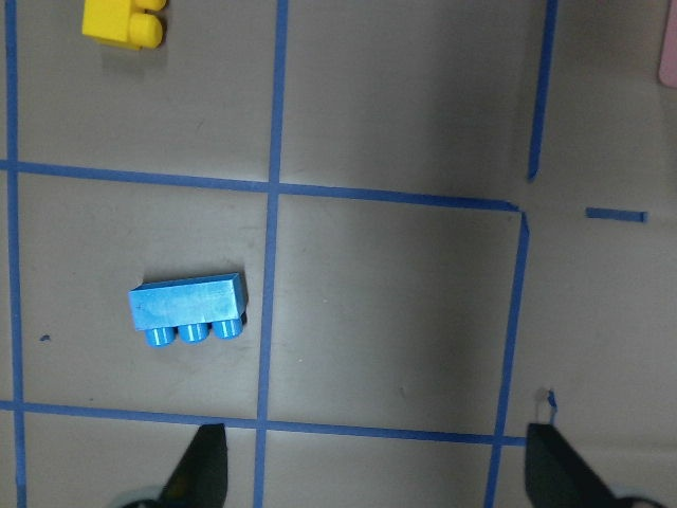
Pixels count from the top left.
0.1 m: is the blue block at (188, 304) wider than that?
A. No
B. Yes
A
